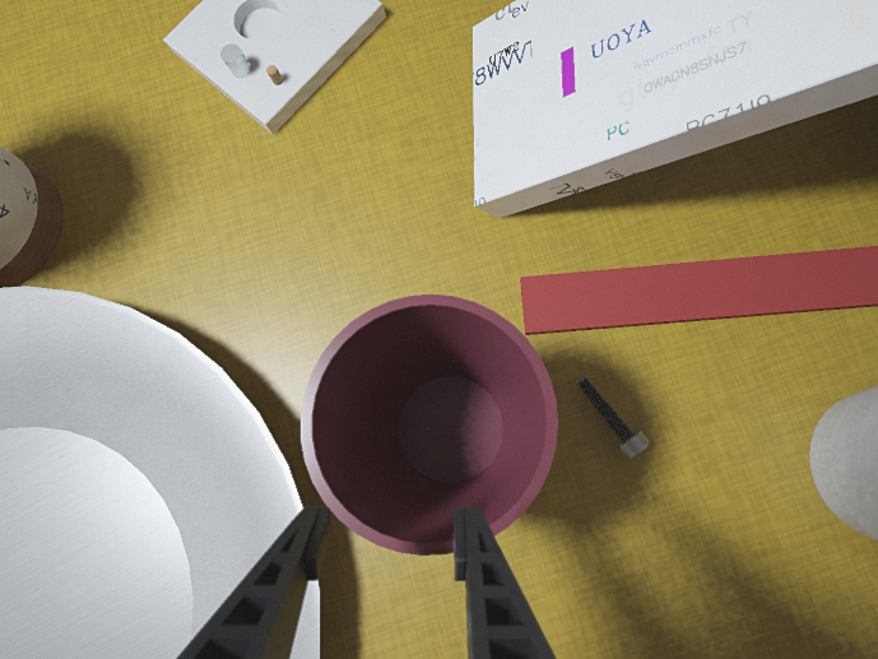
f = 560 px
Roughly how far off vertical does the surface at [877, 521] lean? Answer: Around 7°.
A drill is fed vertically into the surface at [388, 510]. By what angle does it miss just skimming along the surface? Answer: Around 7°.
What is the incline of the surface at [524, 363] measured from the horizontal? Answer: Around 81°.
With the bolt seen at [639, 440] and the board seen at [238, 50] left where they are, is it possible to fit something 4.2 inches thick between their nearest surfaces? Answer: Yes.
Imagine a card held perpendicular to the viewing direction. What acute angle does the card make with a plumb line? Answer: Around 77°.
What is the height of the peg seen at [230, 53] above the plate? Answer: Around 0.4 inches.
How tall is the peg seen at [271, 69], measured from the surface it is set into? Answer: Around 0.3 inches.
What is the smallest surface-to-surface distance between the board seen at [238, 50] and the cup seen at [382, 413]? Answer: Around 5.2 inches.
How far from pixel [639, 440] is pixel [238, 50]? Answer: Around 9.3 inches.
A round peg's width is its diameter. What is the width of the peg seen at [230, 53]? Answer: Around 0.4 inches.
